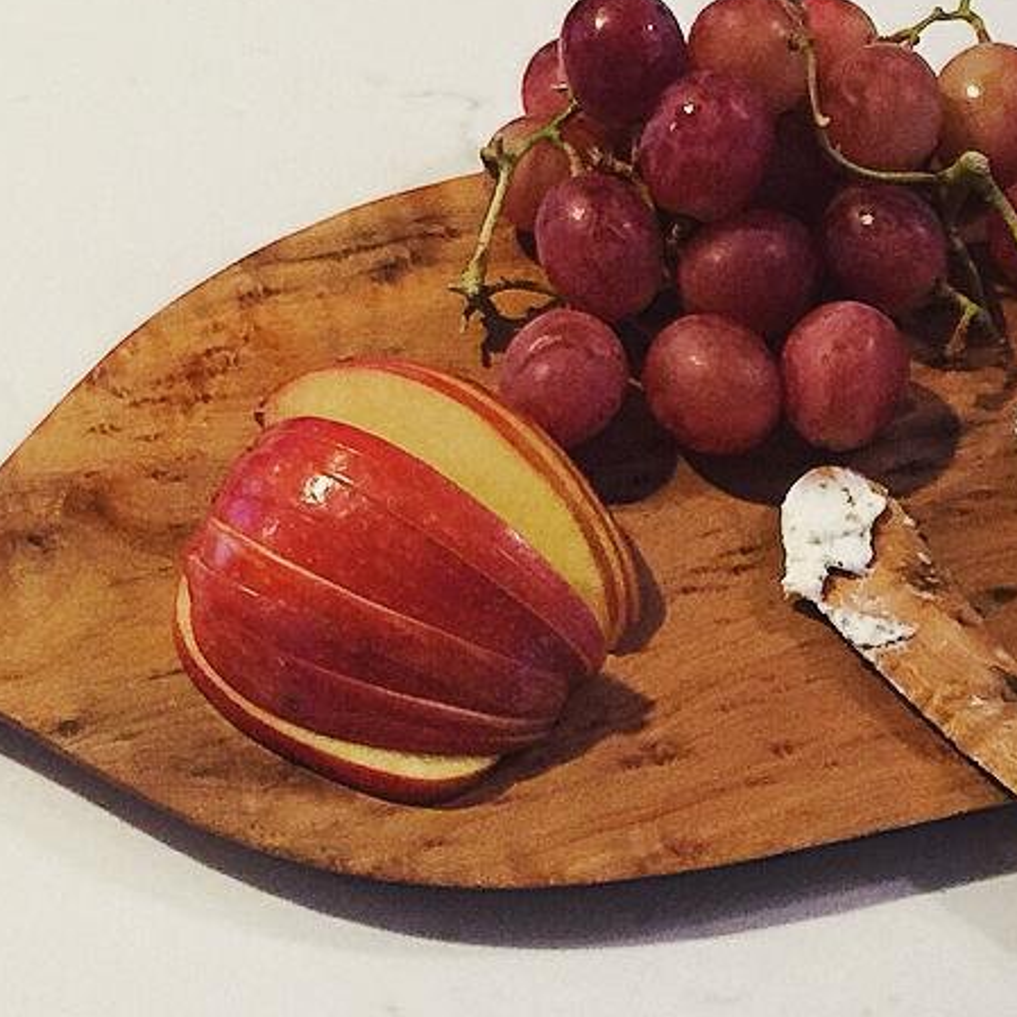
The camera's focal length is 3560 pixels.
the bunch of red grapes at pixel 768,214 z distance from camera (centimetres) = 59
the single grape at pixel 705,146–the sliced red apple at pixel 406,542 distance (centimetres) = 8
estimated 3D distance, point 501,655 to the bunch of red grapes at pixel 768,214 (centimetres) = 9
viewer distance to the single grape at pixel 705,146 (centimetres) = 57
measured depth of the sliced red apple at pixel 406,542 (centimetres) = 55
point 300,648 depth value (centimetres) = 56
point 501,655 distance to camera (centimetres) = 56
